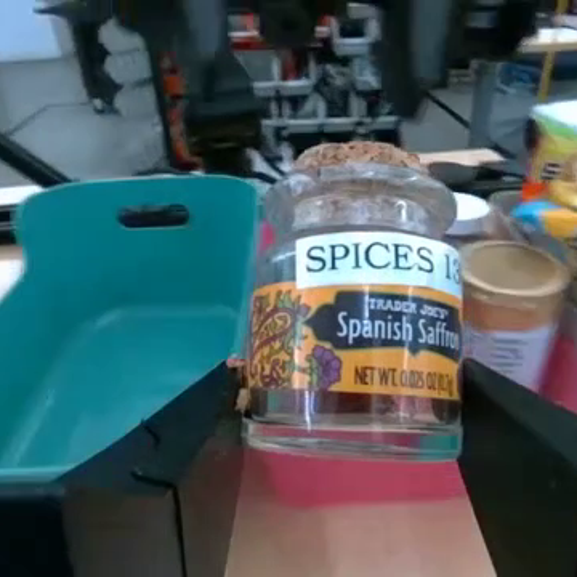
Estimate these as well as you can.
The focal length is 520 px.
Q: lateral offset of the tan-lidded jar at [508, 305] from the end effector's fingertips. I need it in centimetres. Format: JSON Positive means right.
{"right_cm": 10.1}
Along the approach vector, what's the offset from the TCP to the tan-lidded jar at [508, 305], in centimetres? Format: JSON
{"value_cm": 15.6}
